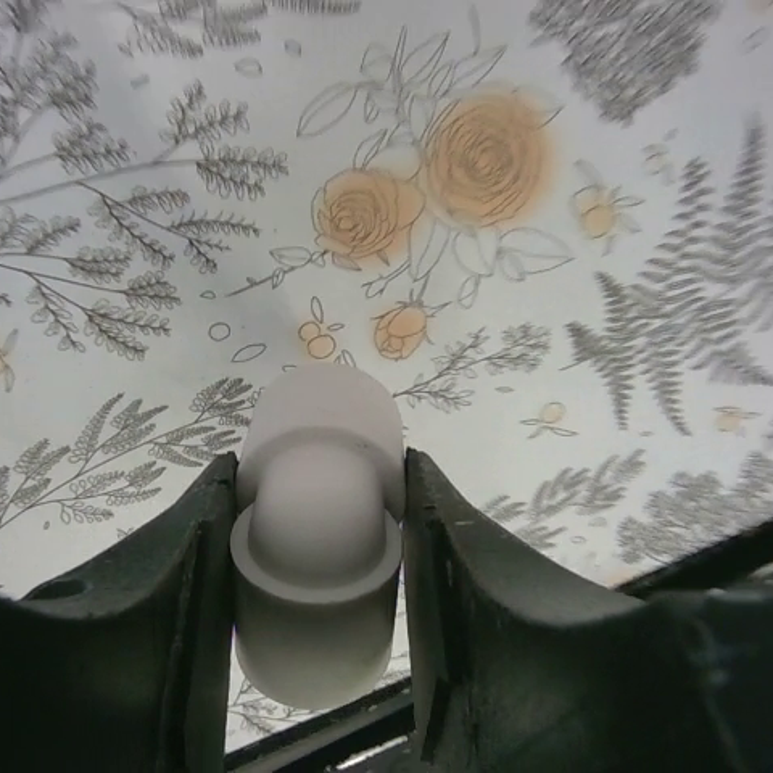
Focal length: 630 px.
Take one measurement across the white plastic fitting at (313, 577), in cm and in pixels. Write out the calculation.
True size ≈ 7.2 cm
Edge pixels: (304, 706), (329, 364)
Apparent size = √((329 - 304)² + (706 - 364)²) = 343 px
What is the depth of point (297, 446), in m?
0.126
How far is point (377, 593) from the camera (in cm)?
11.3
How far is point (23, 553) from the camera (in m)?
0.210
